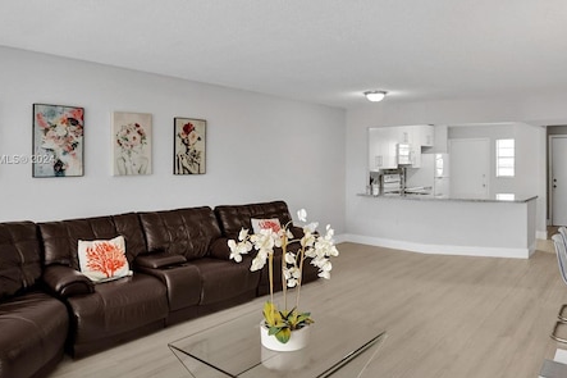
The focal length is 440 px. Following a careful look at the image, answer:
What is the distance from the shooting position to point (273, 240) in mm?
2746

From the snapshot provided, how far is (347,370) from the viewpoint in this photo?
107 inches

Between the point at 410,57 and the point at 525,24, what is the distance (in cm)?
112

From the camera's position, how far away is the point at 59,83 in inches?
166

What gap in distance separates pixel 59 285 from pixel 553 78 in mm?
5451

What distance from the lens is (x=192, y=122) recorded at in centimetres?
540

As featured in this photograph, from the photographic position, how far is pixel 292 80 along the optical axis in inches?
207

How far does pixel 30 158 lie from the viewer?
13.4ft

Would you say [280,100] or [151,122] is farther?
[280,100]

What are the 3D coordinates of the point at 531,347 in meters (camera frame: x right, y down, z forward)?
(1.95, 1.24, 3.50)

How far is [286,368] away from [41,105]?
3.25 m

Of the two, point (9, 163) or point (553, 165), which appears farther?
point (553, 165)

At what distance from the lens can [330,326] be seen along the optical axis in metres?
3.03

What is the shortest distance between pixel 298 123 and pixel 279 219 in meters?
1.84

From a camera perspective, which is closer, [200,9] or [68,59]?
[200,9]

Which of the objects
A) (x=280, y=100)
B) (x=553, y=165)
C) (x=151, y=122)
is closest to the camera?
(x=151, y=122)

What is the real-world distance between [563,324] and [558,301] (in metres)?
0.69

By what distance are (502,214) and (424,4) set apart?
487 centimetres

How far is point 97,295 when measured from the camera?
350 centimetres

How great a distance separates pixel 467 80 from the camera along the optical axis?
201 inches

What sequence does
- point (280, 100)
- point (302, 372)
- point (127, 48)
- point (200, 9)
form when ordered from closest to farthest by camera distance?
point (302, 372) < point (200, 9) < point (127, 48) < point (280, 100)

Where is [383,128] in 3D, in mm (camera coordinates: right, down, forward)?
(1826, -1104, 7996)

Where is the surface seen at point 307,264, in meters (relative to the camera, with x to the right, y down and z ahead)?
(0.30, 0.90, 5.40)
